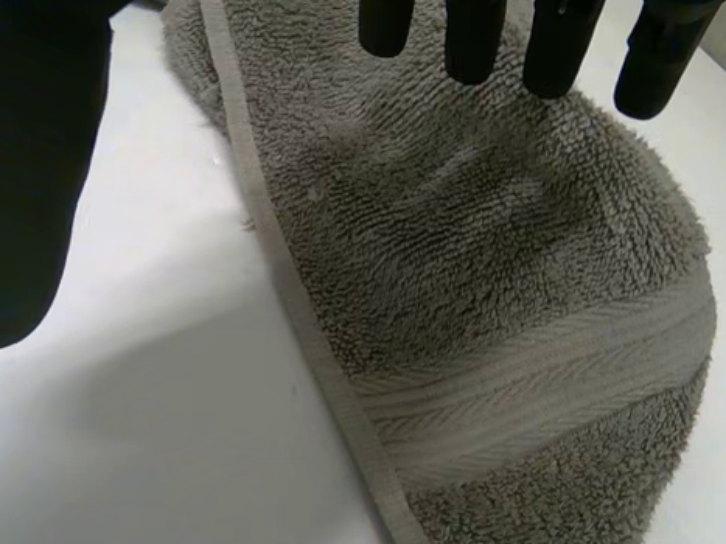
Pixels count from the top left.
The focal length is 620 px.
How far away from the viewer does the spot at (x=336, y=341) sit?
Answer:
It's roughly 18.3 centimeters from the lens.
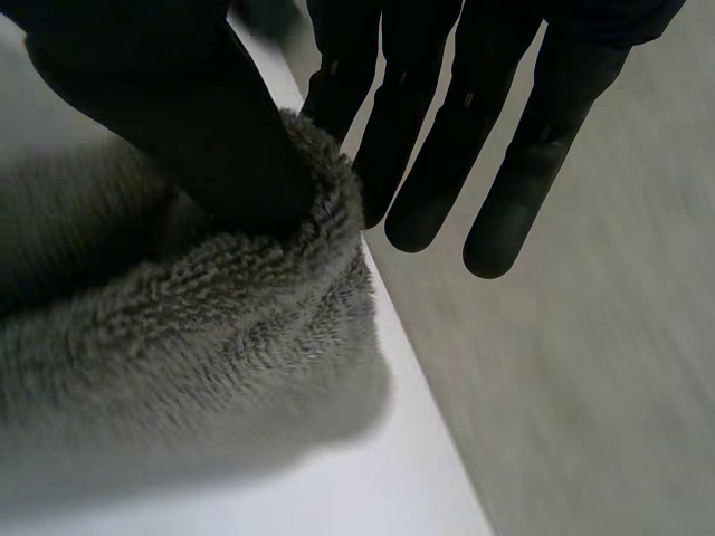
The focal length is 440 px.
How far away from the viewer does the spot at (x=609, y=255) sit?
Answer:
It's roughly 55.5 centimeters from the lens.
